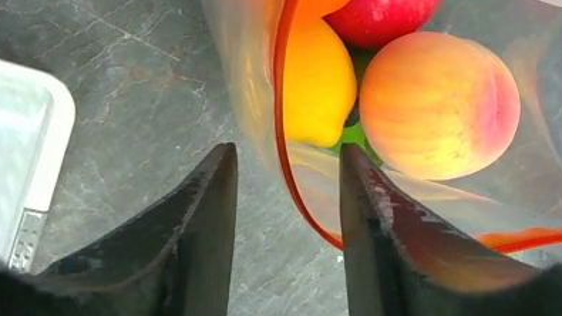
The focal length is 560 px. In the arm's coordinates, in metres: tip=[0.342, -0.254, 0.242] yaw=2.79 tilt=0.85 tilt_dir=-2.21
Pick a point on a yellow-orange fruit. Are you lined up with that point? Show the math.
Yellow-orange fruit: pixel (438, 100)
Where the gripper would land if lowered straight down: (183, 84)
Error right in the picture ≈ 0.100 m
Error up in the picture ≈ 0.000 m
Picture right, in the arm's axes = (cos(yaw), sin(yaw)) = (cos(2.79), sin(2.79)) = (-0.939, 0.344)
Picture up, in the arm's axes = (-sin(yaw), cos(yaw)) = (-0.344, -0.939)
Move = error right · picture right + error up · picture up = 0.100 · (-0.939, 0.344) + 0.000 · (-0.344, -0.939) = (-0.094, 0.034) m
Target = tip + move = (0.342, -0.254) + (-0.094, 0.034) = (0.248, -0.220) m
Distance to move = √((-0.094)² + 0.034²) = 0.100 m
Lined up (within 0.02 m)? 0.100 ≥ 0.02, so no
